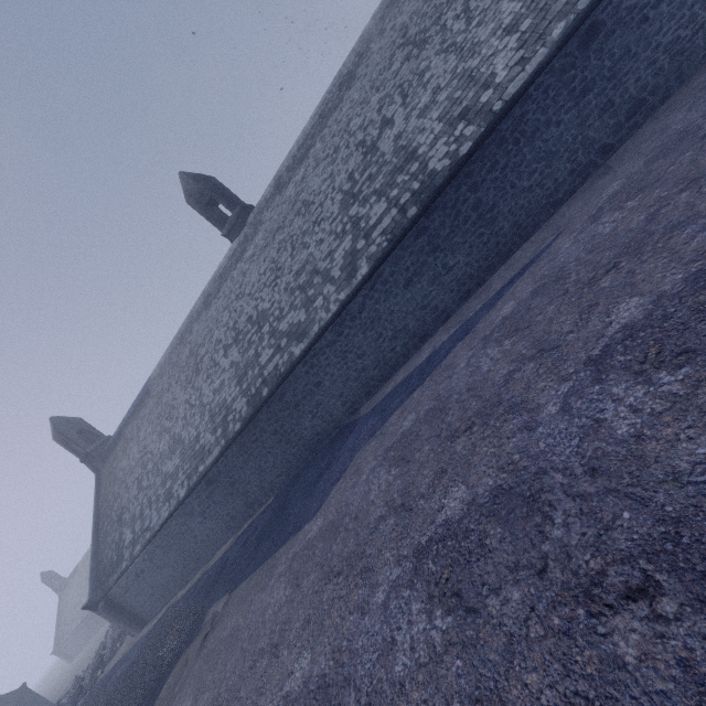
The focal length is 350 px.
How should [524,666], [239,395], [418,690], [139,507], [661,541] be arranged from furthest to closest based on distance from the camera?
[139,507] → [239,395] → [418,690] → [524,666] → [661,541]

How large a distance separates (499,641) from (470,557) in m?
0.90

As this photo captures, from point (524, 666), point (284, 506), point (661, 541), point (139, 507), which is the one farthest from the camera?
point (139, 507)

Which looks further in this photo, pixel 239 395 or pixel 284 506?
pixel 239 395

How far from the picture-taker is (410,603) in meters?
4.16

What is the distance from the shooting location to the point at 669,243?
477 centimetres

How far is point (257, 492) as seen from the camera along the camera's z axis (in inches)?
586

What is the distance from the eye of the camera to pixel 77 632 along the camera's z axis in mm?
51750

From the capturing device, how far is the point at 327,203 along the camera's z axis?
13.3m

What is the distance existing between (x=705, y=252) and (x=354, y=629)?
636 cm

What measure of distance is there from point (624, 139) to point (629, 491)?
32.1 feet

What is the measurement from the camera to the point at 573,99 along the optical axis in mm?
8695

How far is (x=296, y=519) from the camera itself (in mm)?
10062

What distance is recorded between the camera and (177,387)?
1859 cm

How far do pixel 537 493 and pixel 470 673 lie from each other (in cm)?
173

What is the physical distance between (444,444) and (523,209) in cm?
729

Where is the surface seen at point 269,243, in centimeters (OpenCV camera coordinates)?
(-372, -490, 1577)

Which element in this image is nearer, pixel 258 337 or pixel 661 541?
pixel 661 541

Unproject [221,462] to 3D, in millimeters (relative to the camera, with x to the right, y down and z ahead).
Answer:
(-5464, 4550, 14633)

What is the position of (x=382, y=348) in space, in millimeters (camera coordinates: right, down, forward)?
(973, -165, 11750)

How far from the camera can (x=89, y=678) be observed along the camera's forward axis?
2075 centimetres

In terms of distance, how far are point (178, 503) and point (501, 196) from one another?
1713 centimetres

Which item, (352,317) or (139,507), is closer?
(352,317)
